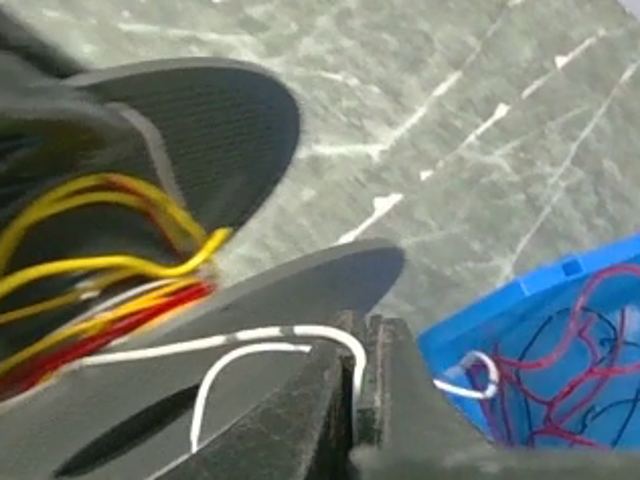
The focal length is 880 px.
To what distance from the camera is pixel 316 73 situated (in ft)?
1.900

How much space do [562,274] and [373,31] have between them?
9.79 inches

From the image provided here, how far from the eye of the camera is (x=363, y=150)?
565 mm

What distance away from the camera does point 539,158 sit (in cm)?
59.8

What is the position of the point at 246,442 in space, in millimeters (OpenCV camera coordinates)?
(-7, 20, 89)

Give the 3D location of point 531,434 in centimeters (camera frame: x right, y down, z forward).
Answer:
(12.5, 11.4, 50.9)

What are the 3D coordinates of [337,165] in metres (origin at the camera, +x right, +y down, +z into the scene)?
(0.012, -0.047, 0.556)

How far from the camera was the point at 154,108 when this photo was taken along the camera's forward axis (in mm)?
235

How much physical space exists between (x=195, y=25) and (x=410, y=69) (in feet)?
0.478

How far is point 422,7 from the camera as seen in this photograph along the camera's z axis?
62.3 centimetres

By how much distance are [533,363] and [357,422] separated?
0.452 metres

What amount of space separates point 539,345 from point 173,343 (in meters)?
0.379

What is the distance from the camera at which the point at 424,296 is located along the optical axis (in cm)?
53.6

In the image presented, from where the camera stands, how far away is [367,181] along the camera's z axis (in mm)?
558

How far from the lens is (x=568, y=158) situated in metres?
0.604

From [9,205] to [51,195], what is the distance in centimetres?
1.2

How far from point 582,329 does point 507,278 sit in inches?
2.24

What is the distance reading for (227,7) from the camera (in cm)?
58.2
